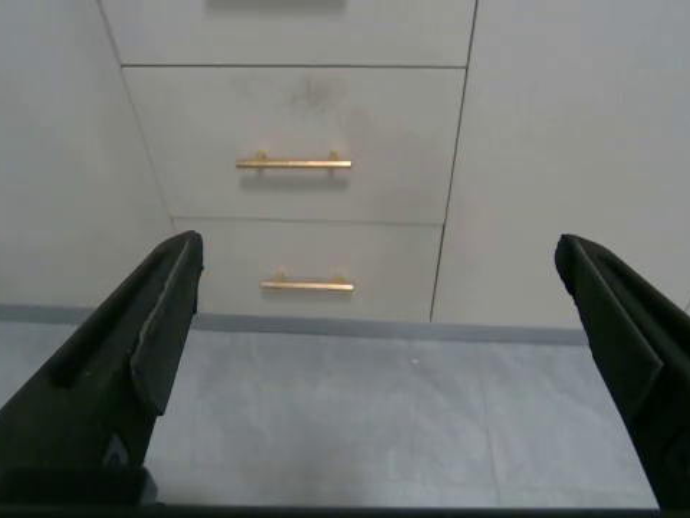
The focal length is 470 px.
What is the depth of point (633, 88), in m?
0.585
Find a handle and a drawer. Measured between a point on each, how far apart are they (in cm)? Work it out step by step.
Handle: pixel (259, 163), depth ~ 66.6 cm
Drawer: pixel (222, 114), depth ~ 62.8 cm
Difference in the image plane ~ 7.2 cm
Depth difference = 66.6 - 62.8 = 3.8 cm
Total distance = sqrt(difference in the image plane**2 + depth difference**2) = sqrt(7.2**2 + 3.8**2) = 8.1 cm
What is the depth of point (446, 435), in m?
0.815
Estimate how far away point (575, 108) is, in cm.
60.9
